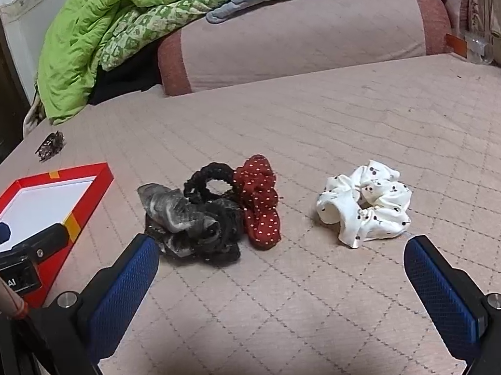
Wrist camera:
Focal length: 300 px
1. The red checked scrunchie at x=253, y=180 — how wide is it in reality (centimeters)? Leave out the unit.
3.4
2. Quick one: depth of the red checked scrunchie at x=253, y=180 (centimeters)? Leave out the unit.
26.3
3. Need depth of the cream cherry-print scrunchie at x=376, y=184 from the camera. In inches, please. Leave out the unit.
10.2
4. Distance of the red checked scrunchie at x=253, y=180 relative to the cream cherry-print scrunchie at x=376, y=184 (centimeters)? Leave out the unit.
11.2
